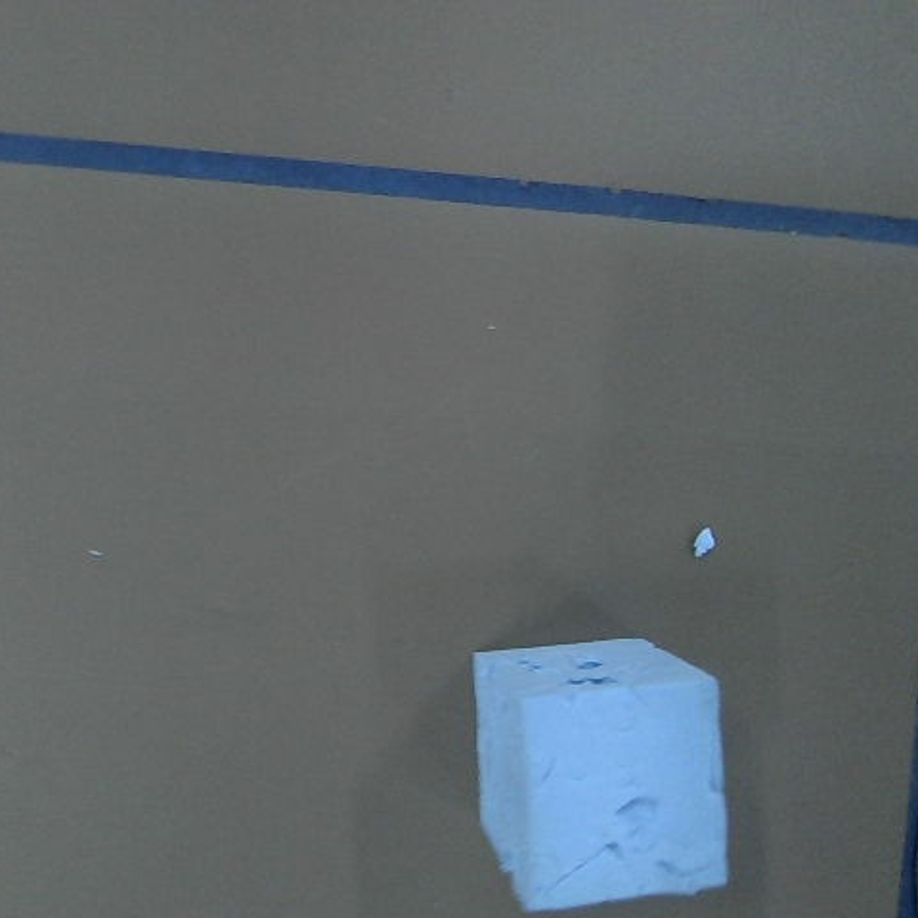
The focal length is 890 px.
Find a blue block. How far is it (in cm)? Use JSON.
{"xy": [597, 735], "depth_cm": 25.4}
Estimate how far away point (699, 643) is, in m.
0.320
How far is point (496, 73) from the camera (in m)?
0.314
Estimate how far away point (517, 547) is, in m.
0.315
